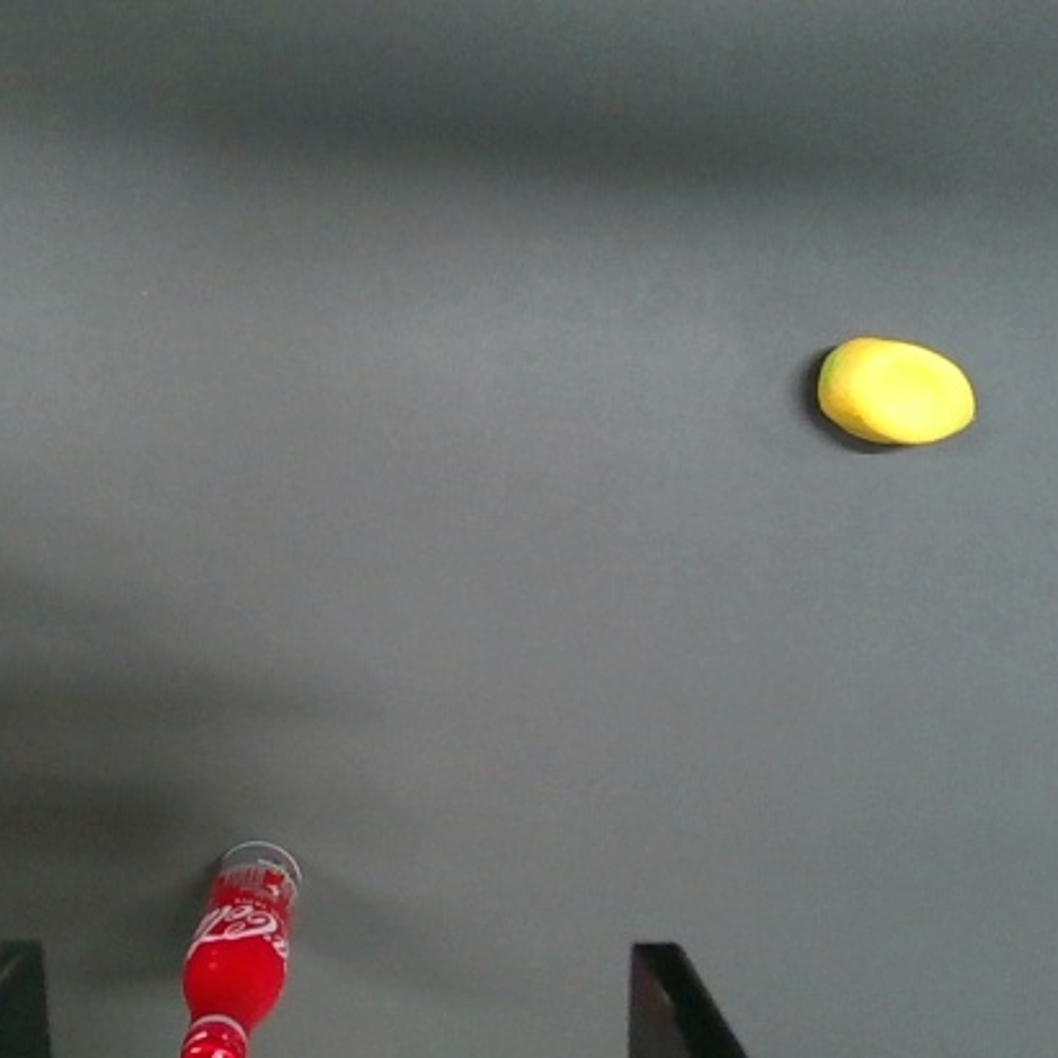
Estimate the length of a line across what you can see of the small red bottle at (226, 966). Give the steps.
Physical span ≈ 5.2 cm
Opposite edges: (186, 953), (284, 986)
Span in the image = √((284 − 186)² + (986 − 953)²) = 103 px
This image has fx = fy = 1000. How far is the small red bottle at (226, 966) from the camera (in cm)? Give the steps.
Distance = focal length × physical span ÷ span in the image = 1000 × 5.2 ÷ 103 = 50.5 cm
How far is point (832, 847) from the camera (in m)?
0.62
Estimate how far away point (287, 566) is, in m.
0.58
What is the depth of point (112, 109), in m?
0.53
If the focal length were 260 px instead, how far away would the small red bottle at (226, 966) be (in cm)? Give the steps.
Distance = focal length × physical span ÷ span in the image = 260 × 5.2 ÷ 103 = 13.1 cm
